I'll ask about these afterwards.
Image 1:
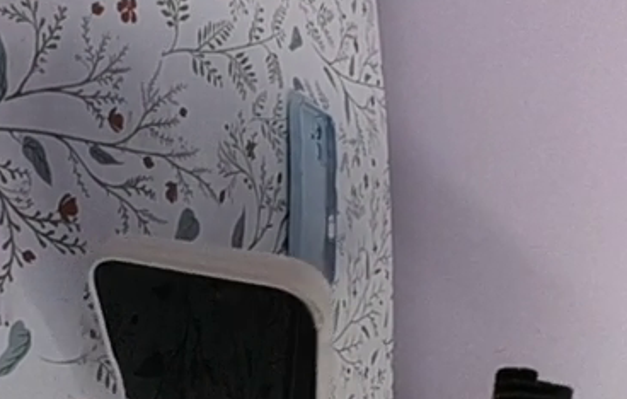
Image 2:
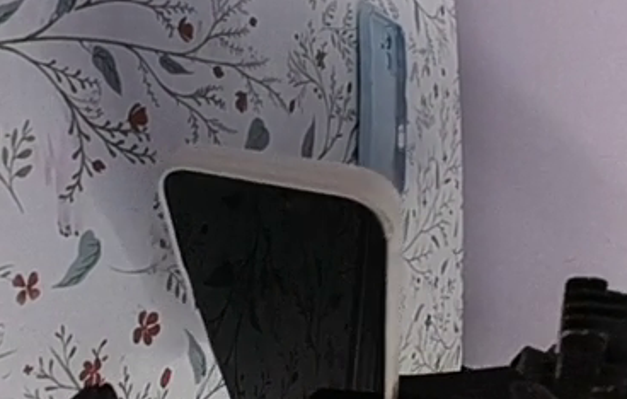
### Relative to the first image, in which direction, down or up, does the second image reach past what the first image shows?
Down

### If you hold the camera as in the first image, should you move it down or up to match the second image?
Down

